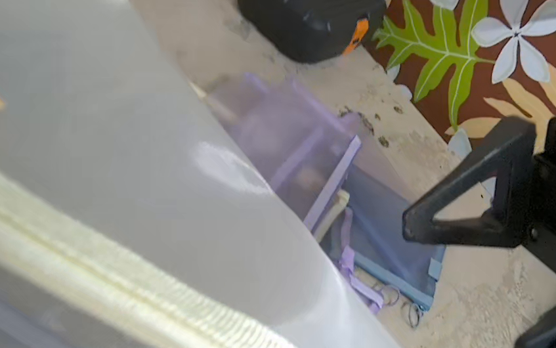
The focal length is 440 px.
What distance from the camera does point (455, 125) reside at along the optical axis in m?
0.752

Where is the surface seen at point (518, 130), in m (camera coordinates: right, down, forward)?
(0.115, -0.020, 0.195)

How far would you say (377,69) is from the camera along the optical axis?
74.1 cm

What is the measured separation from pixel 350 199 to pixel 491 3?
40.1 centimetres

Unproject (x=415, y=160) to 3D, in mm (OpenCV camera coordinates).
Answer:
(203, -19, 628)

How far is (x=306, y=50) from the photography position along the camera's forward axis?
0.631 metres

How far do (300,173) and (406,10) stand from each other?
18.13 inches

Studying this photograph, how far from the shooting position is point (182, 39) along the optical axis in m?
0.578

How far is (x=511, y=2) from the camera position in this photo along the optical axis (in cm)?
63.3

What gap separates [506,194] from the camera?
0.663 feet

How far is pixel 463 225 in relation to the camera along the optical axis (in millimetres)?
204

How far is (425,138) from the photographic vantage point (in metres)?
0.675

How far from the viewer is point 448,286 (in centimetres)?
49.5

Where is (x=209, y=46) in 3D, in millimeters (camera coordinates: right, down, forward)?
(-76, -145, 592)
